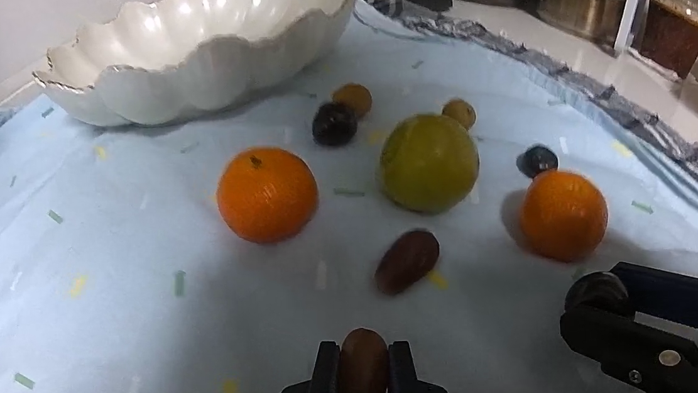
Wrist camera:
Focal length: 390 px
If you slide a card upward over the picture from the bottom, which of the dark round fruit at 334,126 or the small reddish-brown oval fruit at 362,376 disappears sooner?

The small reddish-brown oval fruit.

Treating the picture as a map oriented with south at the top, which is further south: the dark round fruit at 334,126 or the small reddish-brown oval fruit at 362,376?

The dark round fruit.

